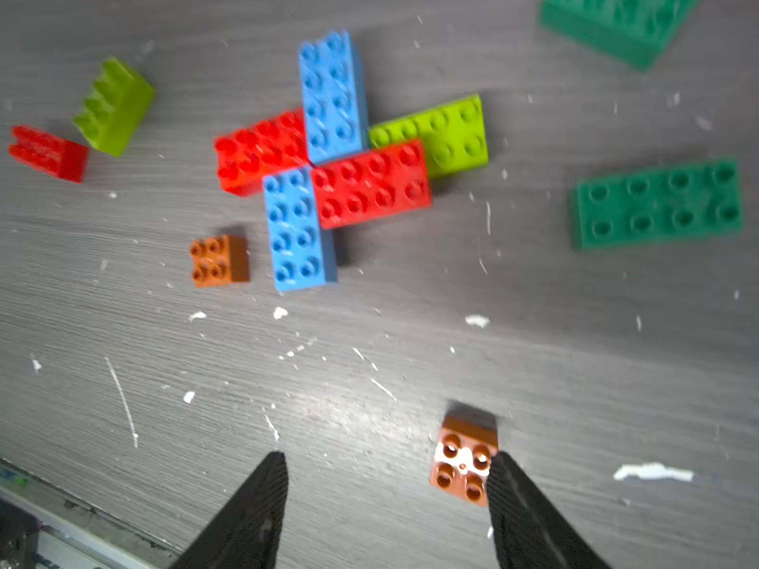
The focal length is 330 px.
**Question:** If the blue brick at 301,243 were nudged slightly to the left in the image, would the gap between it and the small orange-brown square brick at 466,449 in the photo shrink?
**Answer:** no

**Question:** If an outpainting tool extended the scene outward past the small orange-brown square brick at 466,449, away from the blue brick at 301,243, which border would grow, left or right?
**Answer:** right

